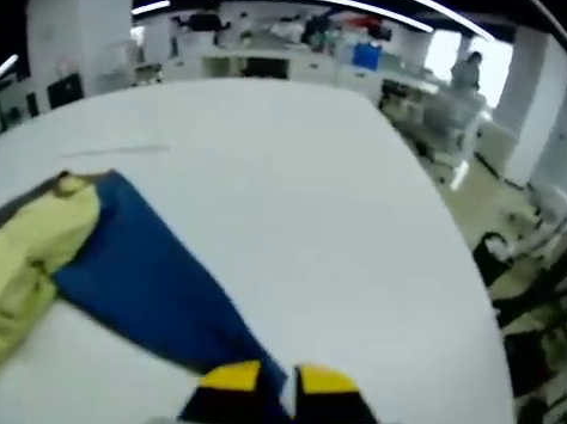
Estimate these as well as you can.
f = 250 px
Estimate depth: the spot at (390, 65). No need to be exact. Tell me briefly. Around 271cm.
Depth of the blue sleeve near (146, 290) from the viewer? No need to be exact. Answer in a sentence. The camera is 18cm from the blue sleeve near (146, 290).
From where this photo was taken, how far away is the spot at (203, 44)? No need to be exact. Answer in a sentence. The camera is 191cm from the spot at (203, 44).
